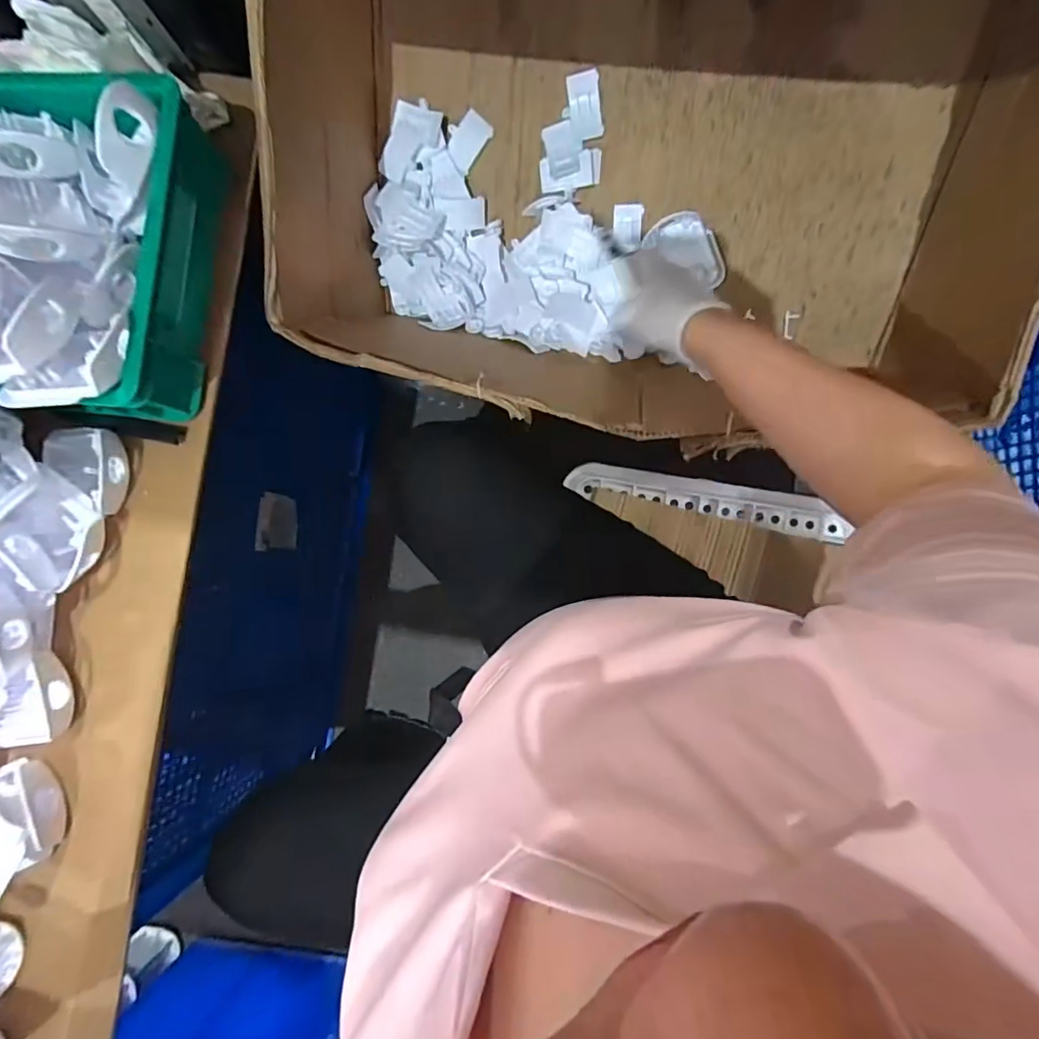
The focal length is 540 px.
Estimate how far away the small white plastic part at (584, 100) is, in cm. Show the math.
Edges: (580, 71), (586, 141)
True span ~ 8.1 cm
Span in pixels = sqrt((586 - 580)**2 + (141 - 71)**2) = 70 px
Depth = focal length * true span / span in pixels = 540 * 8.1 / 70 = 62.5 cm
